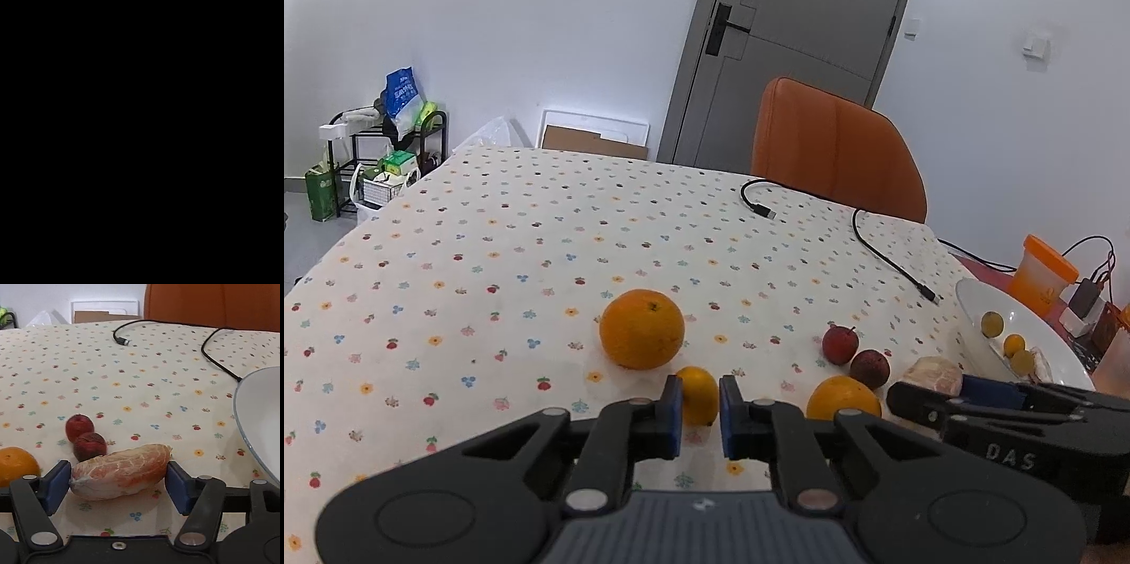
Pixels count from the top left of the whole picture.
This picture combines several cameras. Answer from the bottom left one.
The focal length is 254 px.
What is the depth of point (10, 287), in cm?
162.6
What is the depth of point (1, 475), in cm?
14.6
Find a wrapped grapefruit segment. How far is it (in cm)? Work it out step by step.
Pixel: (121, 475)
Edge pixels: (70, 485), (167, 463)
Size in pixels = √((167 − 70)² + (485 − 463)²) = 99 px
True size ≈ 5.3 cm
Distance = focal length × true size ÷ size in pixels = 254 × 5.3 ÷ 99 = 13.6 cm
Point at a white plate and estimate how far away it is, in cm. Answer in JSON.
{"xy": [264, 412], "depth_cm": 20.5}
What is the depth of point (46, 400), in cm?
26.4
